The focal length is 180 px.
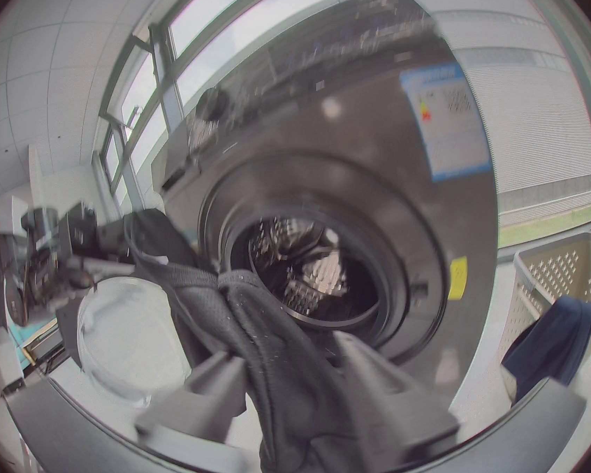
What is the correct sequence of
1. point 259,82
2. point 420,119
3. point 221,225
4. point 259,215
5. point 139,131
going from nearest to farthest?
point 420,119 < point 259,82 < point 259,215 < point 221,225 < point 139,131

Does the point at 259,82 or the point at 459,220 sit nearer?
the point at 459,220

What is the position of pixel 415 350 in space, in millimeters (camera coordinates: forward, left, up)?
(231, -194, -183)

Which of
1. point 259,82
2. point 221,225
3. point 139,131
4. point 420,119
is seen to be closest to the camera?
point 420,119

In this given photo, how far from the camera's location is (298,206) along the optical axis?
235 mm

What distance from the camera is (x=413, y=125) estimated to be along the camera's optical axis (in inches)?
5.46

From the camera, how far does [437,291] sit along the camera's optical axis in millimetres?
187

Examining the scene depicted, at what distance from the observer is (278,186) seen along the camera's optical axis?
0.240 m

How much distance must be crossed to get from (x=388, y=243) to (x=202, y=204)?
31.4 cm

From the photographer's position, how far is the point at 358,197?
198 mm

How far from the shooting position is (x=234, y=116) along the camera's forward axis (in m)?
0.208

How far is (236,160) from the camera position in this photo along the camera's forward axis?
0.245 m

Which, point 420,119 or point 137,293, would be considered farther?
point 137,293

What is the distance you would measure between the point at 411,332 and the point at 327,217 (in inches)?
8.56

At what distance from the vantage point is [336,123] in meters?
0.170

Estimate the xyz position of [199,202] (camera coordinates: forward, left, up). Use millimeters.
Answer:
(318, 183, 66)

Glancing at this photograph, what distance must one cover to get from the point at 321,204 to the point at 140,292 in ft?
1.237

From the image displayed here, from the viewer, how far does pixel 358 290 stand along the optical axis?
49.8 centimetres

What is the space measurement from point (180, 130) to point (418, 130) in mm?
373

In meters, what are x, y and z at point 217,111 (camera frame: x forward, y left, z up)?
(0.212, 0.109, 0.175)

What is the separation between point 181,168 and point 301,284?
0.506 metres

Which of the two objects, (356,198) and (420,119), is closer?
(420,119)

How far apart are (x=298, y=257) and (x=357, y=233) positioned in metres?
0.439
